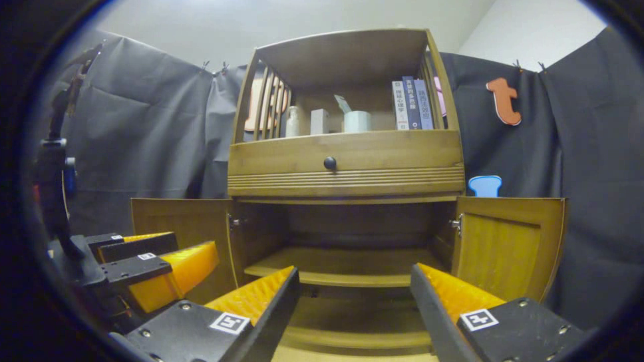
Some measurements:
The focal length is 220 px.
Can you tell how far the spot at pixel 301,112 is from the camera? 90.0 centimeters
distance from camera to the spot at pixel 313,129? 75.9 centimeters
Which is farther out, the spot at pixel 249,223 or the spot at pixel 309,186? The spot at pixel 249,223
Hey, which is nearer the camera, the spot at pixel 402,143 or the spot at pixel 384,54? The spot at pixel 402,143
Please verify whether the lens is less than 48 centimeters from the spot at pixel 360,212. No
